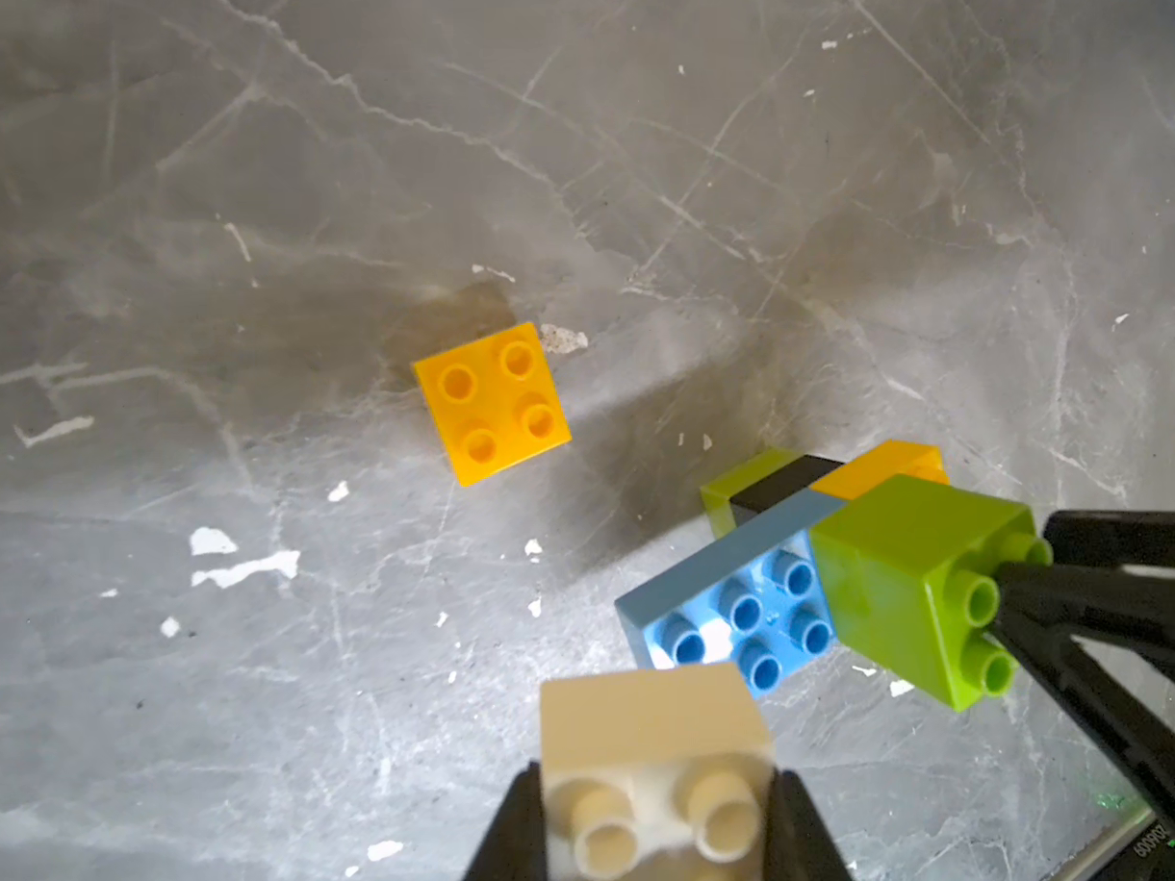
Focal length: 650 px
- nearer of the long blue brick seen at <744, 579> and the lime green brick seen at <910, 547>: the lime green brick
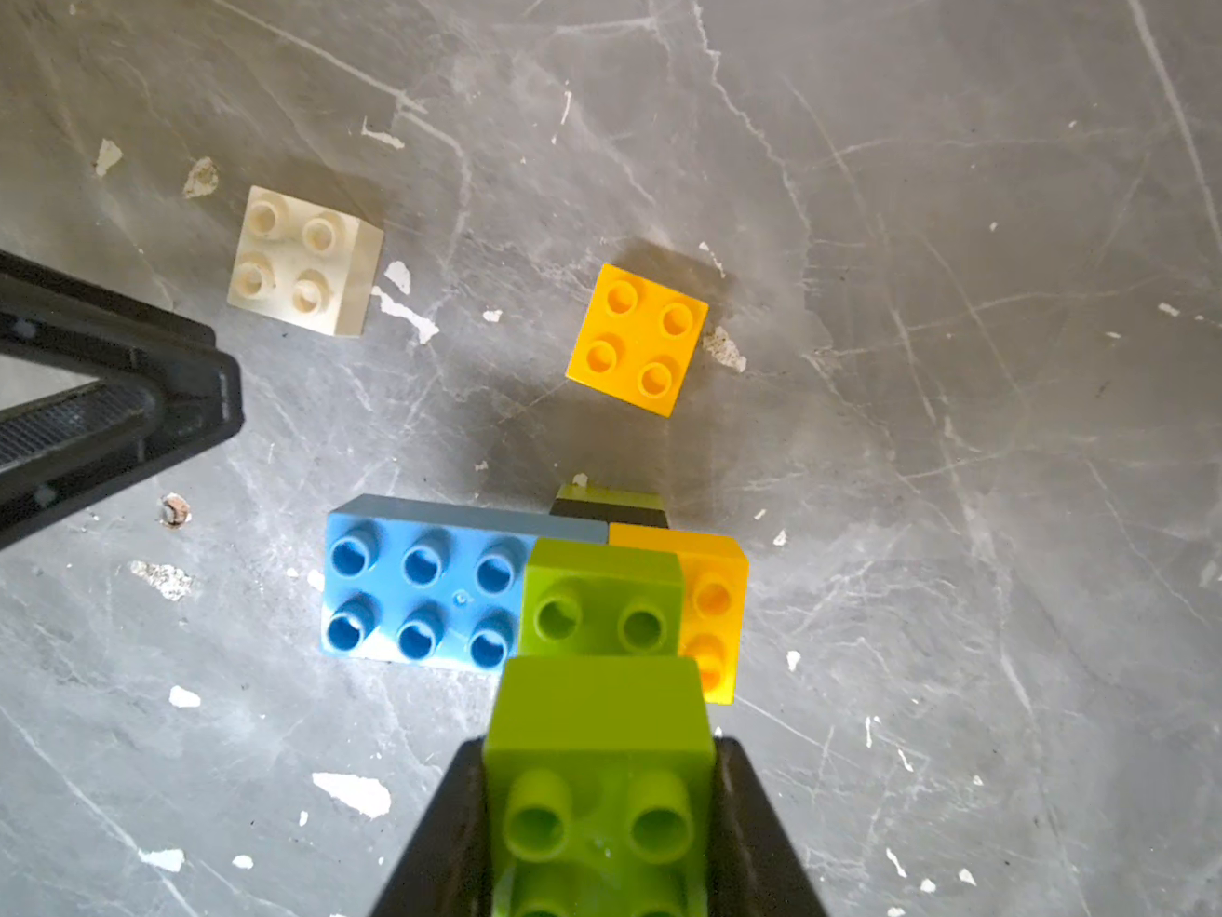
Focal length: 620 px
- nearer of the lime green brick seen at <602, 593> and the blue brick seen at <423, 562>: the lime green brick
